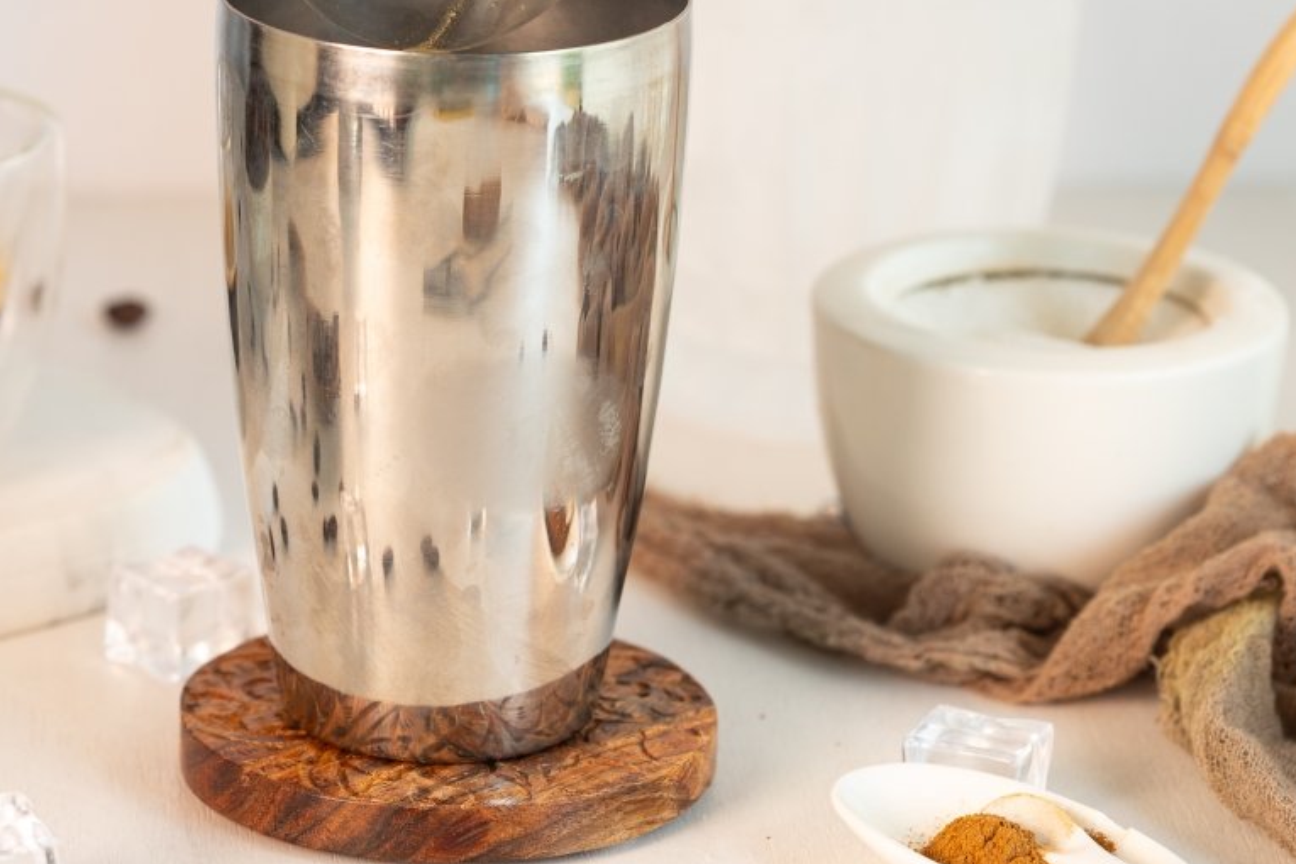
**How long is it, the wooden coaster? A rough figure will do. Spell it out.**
Four inches.

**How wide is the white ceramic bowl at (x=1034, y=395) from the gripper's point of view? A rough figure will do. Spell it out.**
Four inches.

